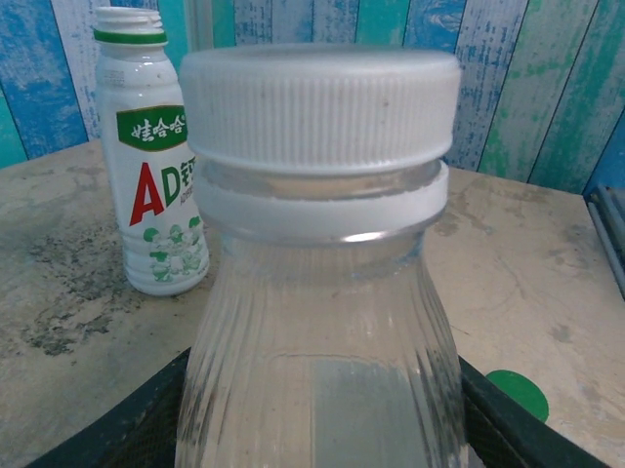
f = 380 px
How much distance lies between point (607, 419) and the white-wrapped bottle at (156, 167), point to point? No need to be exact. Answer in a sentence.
The vector from point (607, 419) to the white-wrapped bottle at (156, 167) has a length of 13 in.

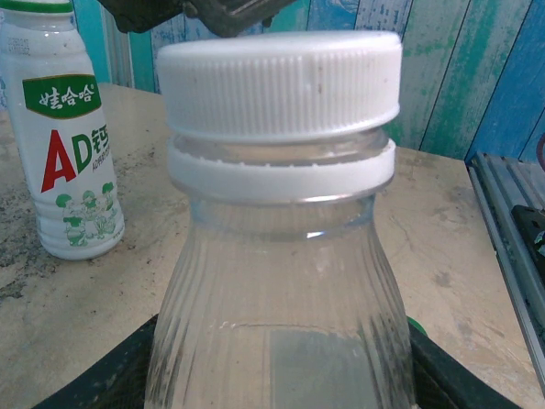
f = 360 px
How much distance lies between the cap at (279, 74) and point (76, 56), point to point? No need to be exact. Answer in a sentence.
The vector from the cap at (279, 74) to point (76, 56) has a length of 9 in.

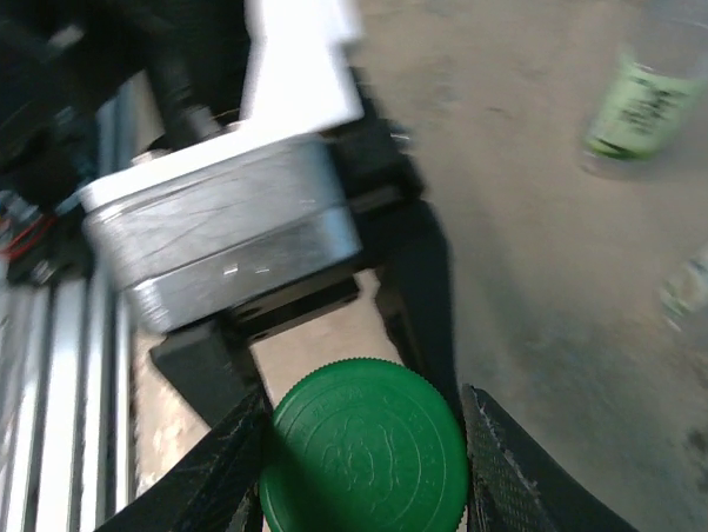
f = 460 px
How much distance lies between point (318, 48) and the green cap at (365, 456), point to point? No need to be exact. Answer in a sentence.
The vector from point (318, 48) to the green cap at (365, 456) has a length of 3 in.

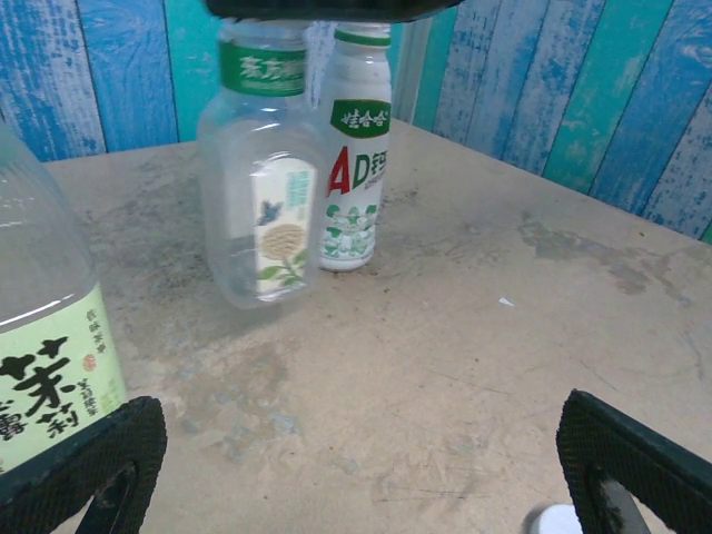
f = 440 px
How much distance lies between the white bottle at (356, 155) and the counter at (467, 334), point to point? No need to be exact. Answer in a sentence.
The vector from the white bottle at (356, 155) to the counter at (467, 334) has a length of 6 in.

